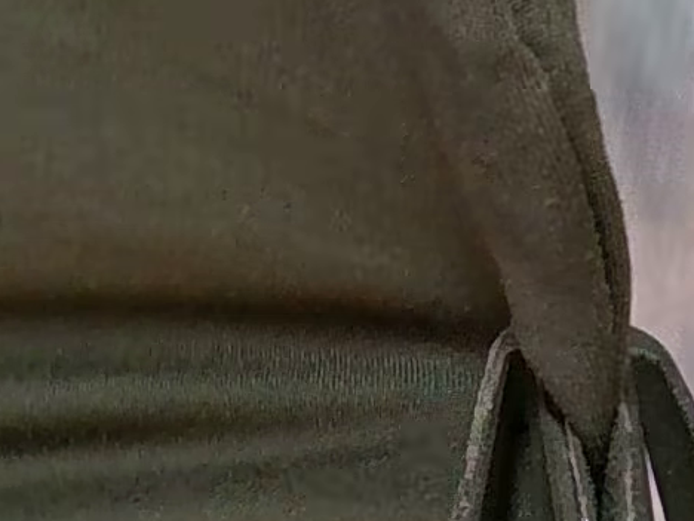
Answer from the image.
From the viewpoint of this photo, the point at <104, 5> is 16.0 cm away.
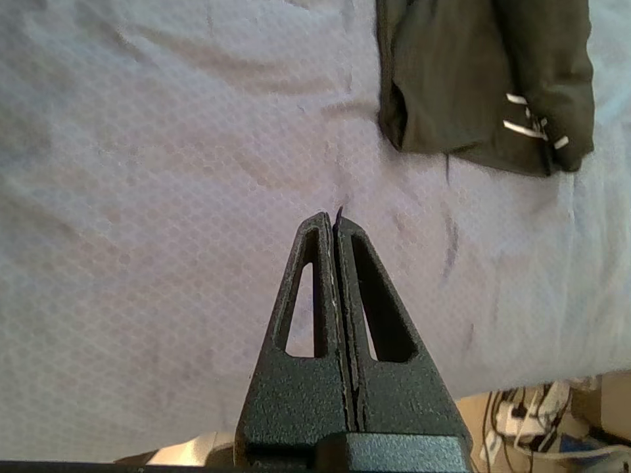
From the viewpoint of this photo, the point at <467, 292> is 39.6 cm away.
